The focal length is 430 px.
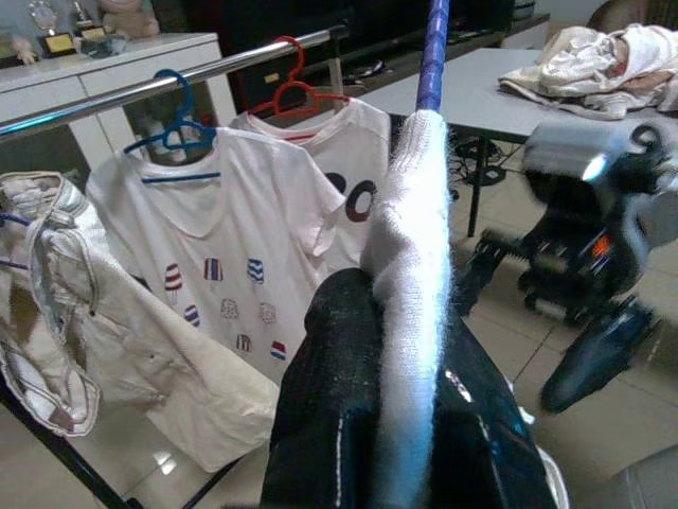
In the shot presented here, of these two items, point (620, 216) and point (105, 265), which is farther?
point (105, 265)

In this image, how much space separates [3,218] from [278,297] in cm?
40.7

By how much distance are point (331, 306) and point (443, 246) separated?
0.069ft

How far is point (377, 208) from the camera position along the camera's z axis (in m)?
0.075

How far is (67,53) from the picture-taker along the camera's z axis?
105.0cm

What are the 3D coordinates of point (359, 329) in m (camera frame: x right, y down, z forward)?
(0.003, 0.011, 0.067)

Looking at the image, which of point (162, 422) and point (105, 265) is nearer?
point (105, 265)

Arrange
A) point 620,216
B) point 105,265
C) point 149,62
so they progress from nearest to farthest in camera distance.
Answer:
1. point 620,216
2. point 105,265
3. point 149,62

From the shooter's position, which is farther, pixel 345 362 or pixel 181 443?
pixel 181 443

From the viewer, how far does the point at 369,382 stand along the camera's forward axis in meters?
0.061

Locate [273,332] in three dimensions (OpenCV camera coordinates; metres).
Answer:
(-0.123, 0.136, 0.795)

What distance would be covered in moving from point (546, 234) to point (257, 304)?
23.45 inches

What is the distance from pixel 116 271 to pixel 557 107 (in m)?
0.861

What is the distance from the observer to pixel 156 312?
0.477 m

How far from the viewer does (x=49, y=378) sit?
54.8 cm

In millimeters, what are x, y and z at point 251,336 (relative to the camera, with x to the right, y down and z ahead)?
(-166, 145, 801)

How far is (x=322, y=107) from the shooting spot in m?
0.776

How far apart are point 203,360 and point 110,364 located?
13.3 centimetres

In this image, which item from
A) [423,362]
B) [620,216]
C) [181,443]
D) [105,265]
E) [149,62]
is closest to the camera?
[423,362]

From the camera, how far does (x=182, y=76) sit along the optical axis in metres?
0.565

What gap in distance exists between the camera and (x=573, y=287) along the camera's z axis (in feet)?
0.752

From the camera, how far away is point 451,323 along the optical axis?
68 mm

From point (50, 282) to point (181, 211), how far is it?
229 millimetres
